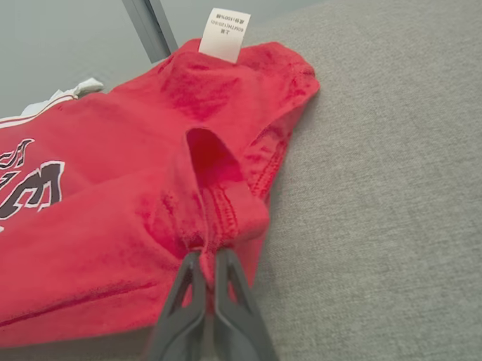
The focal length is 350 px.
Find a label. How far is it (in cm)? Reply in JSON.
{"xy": [226, 24], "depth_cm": 21.5}
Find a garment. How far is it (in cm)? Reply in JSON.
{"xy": [29, 238], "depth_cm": 14.4}
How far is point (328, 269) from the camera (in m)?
0.13
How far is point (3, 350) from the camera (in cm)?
16.3
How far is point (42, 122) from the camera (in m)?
0.31
